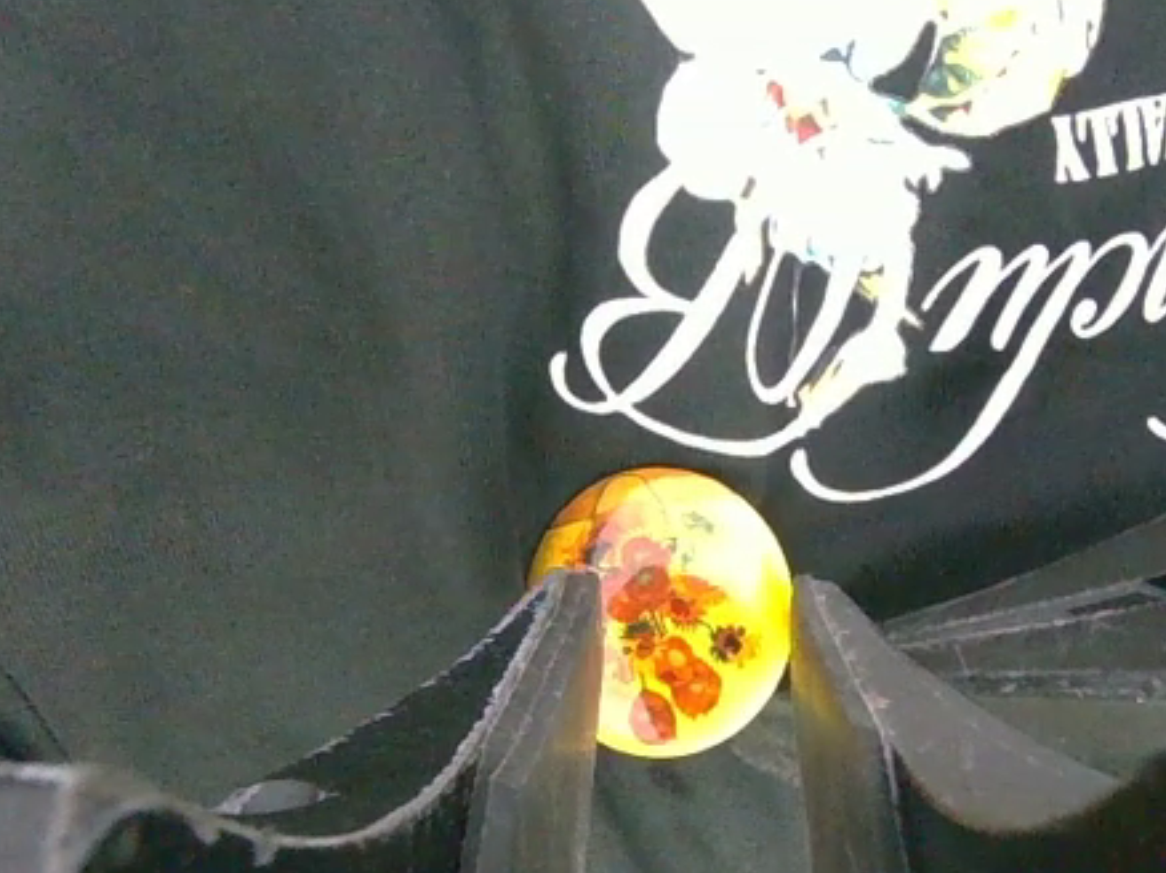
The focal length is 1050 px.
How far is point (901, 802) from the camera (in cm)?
7.7
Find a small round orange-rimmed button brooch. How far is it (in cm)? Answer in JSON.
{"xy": [688, 560], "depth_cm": 15.4}
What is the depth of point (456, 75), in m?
0.142
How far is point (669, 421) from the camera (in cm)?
16.3
